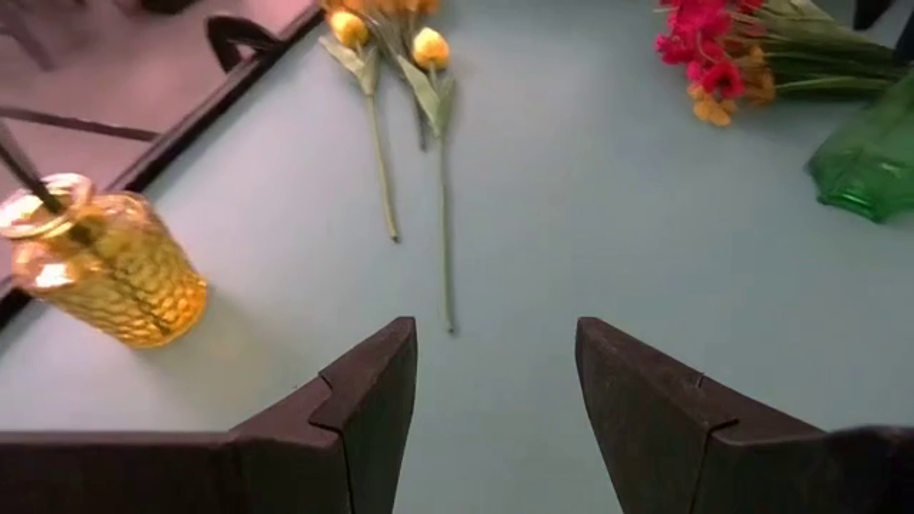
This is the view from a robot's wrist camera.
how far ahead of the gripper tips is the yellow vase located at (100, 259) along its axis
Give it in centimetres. 13 cm
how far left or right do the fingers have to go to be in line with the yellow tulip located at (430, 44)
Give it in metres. Left 0.04 m
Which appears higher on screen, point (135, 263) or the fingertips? Point (135, 263)
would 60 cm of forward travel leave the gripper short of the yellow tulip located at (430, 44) No
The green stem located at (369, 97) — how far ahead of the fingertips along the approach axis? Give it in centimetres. 36 cm
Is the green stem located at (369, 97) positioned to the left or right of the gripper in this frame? Left
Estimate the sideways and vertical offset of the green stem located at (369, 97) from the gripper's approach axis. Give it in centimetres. Left 10 cm, then up 5 cm
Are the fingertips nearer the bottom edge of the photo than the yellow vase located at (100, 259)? Yes
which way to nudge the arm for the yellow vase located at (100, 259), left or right Left
